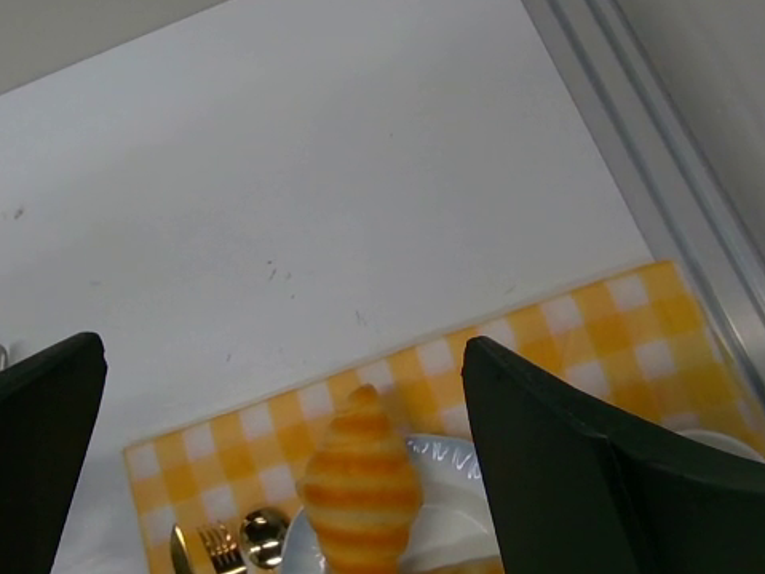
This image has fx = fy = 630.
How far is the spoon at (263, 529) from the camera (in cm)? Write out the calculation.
Actual size ≈ 4.2 cm
Endpoints: (257, 564), (267, 508)
Size in the image = √((267 - 257)² + (564 - 508)²) = 57 px
Distance = focal length · actual size / size in the image = 630 · 4.2 / 57 = 46.4 cm
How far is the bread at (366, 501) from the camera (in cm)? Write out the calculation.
Actual size ≈ 7.5 cm
Endpoints: (311, 523), (418, 482)
Size in the image = √((418 - 311)² + (523 - 482)²) = 115 px
Distance = focal length · actual size / size in the image = 630 · 7.5 / 115 = 41.1 cm
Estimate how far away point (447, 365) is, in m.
0.48
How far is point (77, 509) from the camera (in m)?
0.52
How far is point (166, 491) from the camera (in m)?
0.51
